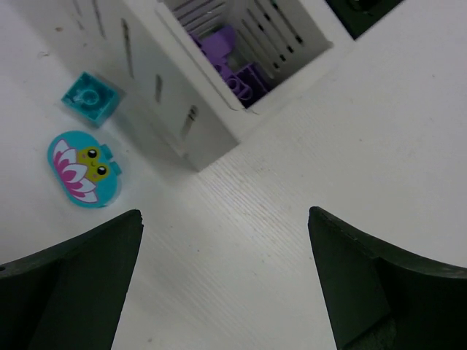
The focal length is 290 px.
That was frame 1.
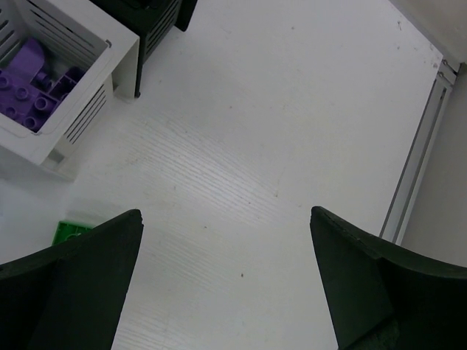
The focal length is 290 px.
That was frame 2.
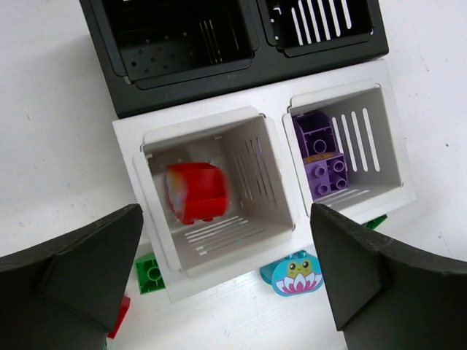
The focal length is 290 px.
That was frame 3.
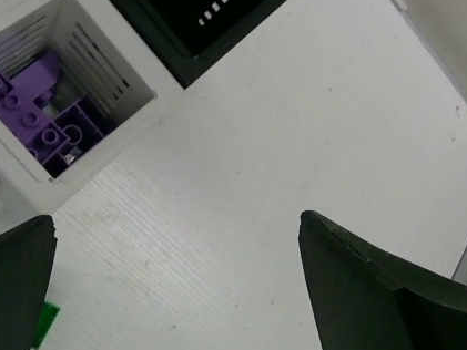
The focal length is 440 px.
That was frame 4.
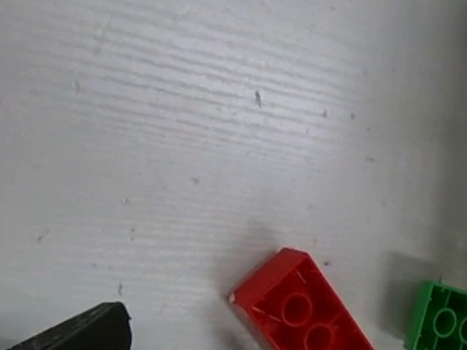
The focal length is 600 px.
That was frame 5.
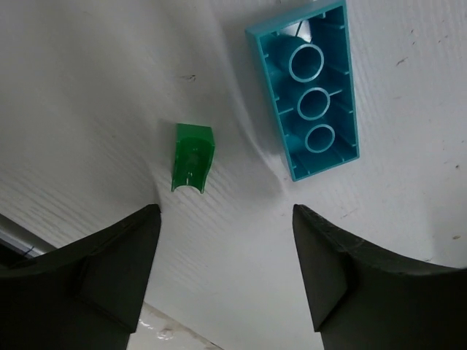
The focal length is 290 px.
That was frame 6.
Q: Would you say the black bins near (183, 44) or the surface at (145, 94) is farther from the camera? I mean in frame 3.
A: black bins near (183, 44)
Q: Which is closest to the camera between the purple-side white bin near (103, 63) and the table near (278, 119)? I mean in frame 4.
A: purple-side white bin
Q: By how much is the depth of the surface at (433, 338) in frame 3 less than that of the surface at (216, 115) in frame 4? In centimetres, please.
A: 34.9
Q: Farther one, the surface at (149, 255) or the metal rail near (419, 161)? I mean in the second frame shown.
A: metal rail near (419, 161)
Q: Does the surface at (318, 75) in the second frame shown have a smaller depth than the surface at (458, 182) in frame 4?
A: yes
